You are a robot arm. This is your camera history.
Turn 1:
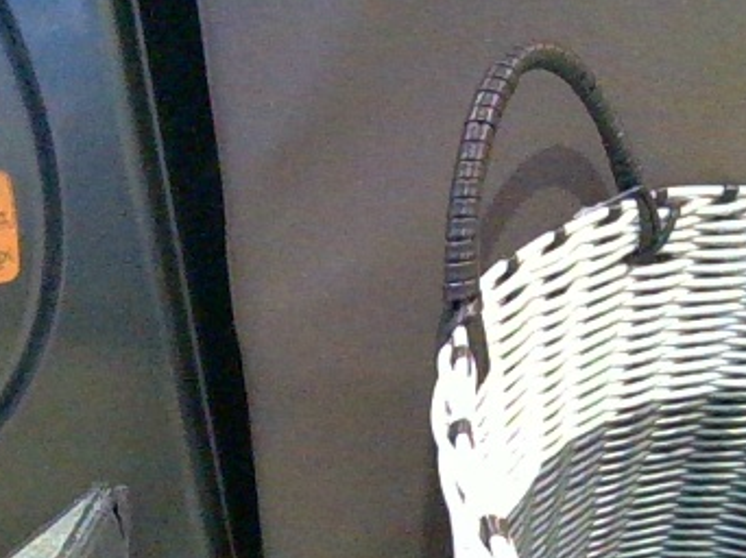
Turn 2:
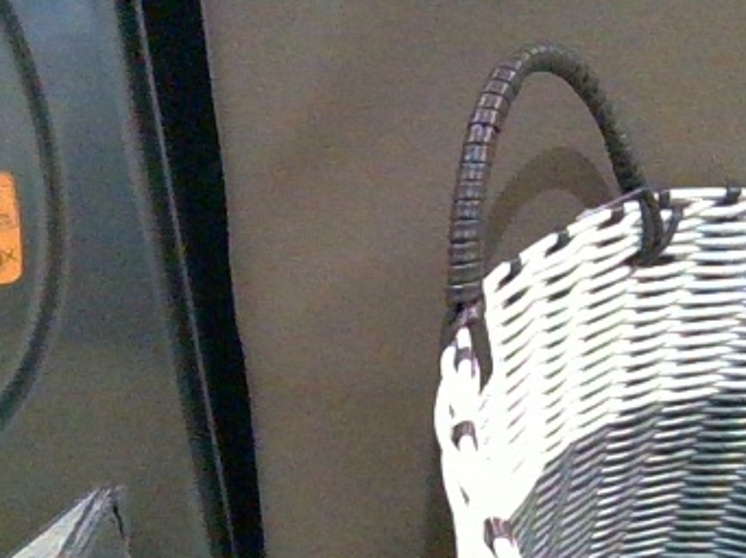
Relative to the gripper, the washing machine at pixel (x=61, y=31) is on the left.
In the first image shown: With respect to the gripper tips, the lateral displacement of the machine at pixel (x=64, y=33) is 15.0cm left.
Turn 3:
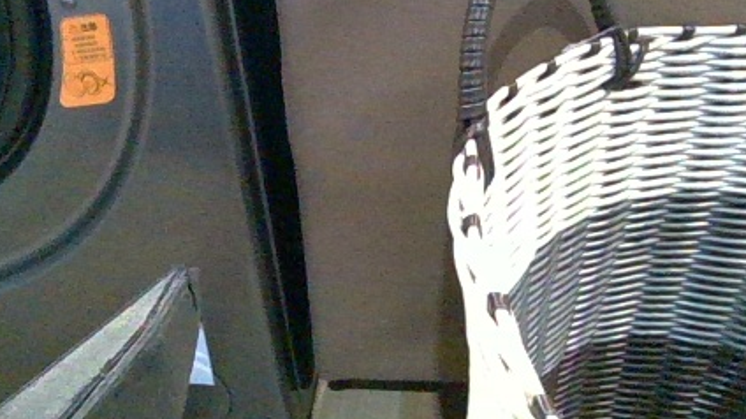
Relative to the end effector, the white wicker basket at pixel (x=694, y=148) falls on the right.
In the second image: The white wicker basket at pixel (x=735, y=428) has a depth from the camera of 49.0cm.
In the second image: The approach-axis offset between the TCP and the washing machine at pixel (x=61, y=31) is 30.8cm.
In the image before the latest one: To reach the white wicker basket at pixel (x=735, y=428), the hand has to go right.
